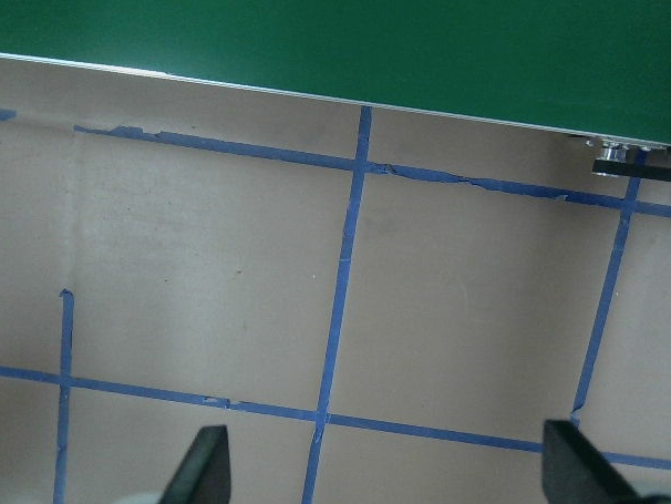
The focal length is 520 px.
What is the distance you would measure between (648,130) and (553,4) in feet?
0.368

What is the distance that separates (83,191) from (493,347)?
39.7 cm

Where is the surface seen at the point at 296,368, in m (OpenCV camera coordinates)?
(-0.037, 0.109, 0.486)

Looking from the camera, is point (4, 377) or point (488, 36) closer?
point (488, 36)

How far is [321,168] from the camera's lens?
450 mm

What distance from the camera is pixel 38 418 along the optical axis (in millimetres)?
505

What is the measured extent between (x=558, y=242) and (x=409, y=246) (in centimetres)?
13.3

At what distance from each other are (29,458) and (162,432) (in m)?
0.138

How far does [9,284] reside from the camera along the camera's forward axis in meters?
0.480

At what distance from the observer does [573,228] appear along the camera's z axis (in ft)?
1.485

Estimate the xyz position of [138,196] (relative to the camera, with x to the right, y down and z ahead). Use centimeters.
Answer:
(-17.4, -4.9, 46.0)

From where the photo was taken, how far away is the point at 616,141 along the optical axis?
37.6cm

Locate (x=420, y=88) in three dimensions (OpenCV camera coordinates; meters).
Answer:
(0.060, -0.117, 0.365)

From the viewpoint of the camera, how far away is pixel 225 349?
0.485 metres

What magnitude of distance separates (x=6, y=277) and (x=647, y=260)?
0.584 m

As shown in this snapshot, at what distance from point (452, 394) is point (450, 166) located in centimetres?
21.3

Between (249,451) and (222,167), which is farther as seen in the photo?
(249,451)

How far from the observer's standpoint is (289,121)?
0.443 metres

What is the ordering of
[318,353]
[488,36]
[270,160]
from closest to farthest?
[488,36] < [270,160] < [318,353]

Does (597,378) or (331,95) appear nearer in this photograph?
(331,95)

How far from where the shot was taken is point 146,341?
486 mm

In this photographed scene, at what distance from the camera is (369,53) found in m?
0.363

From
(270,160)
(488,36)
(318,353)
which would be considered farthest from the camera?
(318,353)
